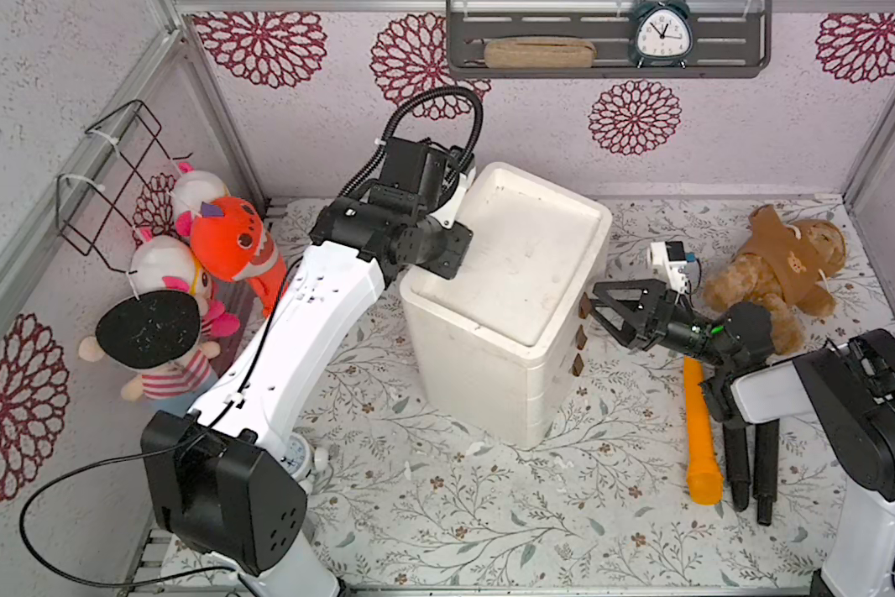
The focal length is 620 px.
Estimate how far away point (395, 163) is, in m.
0.61
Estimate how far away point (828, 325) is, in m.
1.06
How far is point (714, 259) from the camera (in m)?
1.15
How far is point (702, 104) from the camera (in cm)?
113.2
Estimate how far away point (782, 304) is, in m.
0.99
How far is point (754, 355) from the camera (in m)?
0.72
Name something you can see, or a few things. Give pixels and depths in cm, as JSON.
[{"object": "white plastic drawer cabinet", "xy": [497, 343], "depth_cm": 73.4}]
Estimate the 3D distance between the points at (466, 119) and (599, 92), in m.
0.24
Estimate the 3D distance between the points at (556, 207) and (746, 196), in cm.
56.4
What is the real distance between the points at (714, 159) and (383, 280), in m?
0.85
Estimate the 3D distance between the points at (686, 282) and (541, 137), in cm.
47.0
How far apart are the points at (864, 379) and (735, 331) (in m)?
0.16
